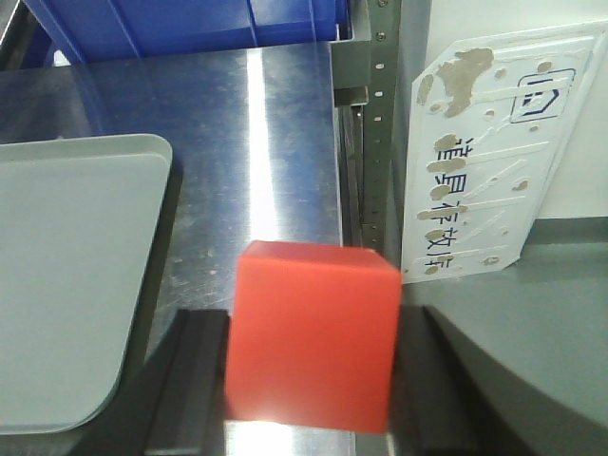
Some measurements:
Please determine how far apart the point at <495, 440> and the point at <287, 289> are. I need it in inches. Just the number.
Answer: 1.6
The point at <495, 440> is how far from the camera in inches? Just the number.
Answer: 2.8
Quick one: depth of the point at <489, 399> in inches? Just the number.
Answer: 2.9
